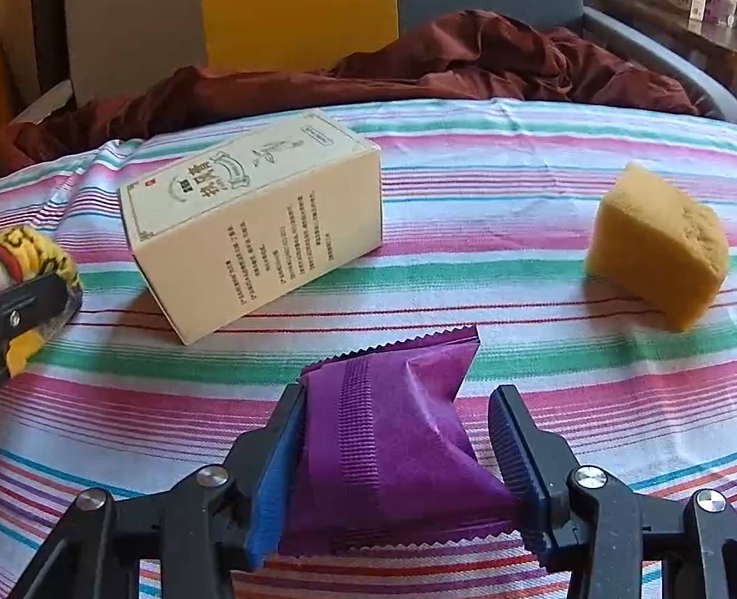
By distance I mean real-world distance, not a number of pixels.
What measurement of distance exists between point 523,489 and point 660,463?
2.76 inches

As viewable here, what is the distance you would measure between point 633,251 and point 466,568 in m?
0.13

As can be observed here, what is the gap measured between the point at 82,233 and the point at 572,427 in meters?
0.26

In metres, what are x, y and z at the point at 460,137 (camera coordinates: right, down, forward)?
(0.056, -0.100, 0.247)

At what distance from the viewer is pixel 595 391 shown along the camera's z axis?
0.13 m

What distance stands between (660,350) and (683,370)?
0.01 m

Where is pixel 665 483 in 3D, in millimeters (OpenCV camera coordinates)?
(92, 60, 101)

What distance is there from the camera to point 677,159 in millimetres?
223

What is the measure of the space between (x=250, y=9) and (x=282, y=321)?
74.4 centimetres

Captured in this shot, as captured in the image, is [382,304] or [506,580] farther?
[382,304]

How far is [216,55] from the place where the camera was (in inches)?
27.18

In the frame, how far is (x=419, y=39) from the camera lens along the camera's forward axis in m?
0.39

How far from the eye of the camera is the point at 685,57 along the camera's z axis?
1.820 feet

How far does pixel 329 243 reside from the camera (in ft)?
0.54

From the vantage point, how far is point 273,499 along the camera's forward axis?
0.08 meters

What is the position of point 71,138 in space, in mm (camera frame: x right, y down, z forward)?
(-366, -189, 400)

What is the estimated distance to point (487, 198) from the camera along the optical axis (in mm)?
204

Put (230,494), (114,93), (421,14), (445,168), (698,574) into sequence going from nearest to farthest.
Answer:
(698,574) < (230,494) < (445,168) < (421,14) < (114,93)

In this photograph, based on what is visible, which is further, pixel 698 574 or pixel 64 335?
pixel 64 335

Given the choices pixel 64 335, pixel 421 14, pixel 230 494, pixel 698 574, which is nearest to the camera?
pixel 698 574

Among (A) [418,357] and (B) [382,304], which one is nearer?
(A) [418,357]

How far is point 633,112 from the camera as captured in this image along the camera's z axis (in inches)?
10.77

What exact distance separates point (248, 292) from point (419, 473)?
101mm
